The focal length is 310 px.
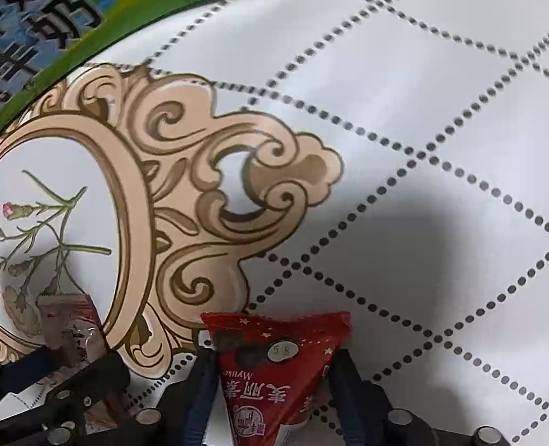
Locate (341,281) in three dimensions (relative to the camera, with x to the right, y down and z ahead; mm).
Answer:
(23, 20, 105)

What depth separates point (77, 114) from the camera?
13.9 centimetres

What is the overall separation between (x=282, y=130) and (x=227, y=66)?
0.04 m

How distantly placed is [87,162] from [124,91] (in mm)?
40

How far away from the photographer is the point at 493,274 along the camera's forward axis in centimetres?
8.7

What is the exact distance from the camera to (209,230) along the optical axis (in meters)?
0.12

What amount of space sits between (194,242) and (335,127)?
69 mm

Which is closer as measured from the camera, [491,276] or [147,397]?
[491,276]

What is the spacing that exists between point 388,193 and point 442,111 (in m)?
0.04

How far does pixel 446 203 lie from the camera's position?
0.307ft

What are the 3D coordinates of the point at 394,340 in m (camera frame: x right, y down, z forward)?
(0.043, 0.041, 0.099)

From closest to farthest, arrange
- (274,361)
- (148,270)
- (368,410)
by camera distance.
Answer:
(368,410) < (274,361) < (148,270)

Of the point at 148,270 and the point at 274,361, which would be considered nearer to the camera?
the point at 274,361

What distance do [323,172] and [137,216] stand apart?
81 millimetres

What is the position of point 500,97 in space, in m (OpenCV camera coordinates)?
(0.081, -0.050, 0.085)

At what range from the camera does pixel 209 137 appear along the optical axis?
4.66 inches

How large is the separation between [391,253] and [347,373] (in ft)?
0.14

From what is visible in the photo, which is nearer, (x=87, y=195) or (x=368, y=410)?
(x=368, y=410)

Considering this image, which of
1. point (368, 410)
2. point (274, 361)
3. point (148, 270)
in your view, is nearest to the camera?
point (368, 410)

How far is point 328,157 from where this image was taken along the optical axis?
0.350 feet

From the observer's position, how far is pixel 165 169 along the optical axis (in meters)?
0.12

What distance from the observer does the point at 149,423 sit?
63mm

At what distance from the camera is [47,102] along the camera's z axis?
0.478 feet
